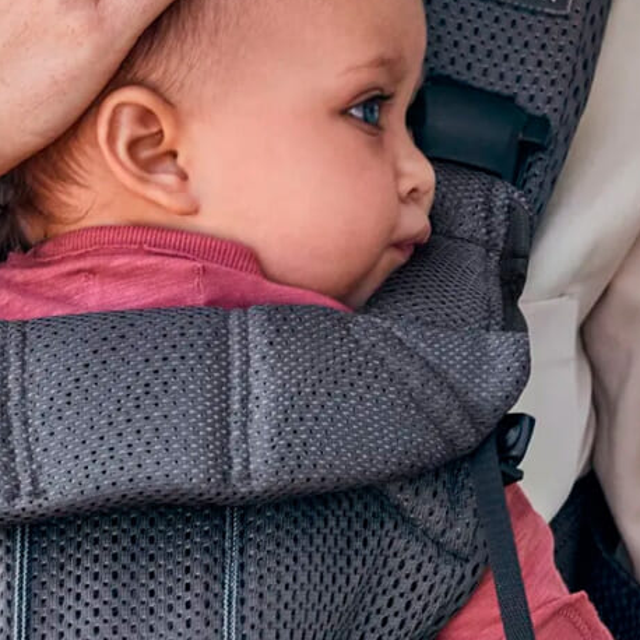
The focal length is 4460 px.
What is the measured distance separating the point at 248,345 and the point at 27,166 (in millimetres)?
357

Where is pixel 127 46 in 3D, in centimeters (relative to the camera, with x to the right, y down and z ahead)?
(-11, -16, 261)

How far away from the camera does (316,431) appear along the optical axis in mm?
2376

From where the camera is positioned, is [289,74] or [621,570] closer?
[289,74]

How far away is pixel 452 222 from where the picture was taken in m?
2.82

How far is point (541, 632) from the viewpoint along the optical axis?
2552 mm

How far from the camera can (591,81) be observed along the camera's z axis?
9.99 feet

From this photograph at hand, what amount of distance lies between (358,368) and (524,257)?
0.42 meters

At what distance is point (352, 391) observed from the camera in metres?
2.43

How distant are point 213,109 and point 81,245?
11 centimetres

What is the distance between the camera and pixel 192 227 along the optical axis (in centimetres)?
263

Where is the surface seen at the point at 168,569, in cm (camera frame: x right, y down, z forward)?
(-8, 13, 236)

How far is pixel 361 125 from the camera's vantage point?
267 cm

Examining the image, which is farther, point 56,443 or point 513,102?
point 513,102

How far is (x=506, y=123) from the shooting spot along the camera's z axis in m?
2.91

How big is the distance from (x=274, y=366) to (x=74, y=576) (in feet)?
0.52

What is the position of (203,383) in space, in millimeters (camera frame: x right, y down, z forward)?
(-62, 34, 2386)

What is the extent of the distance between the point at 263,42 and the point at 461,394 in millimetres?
264

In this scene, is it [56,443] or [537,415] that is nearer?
[56,443]

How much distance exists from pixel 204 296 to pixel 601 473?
84 centimetres

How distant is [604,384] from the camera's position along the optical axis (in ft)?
10.8
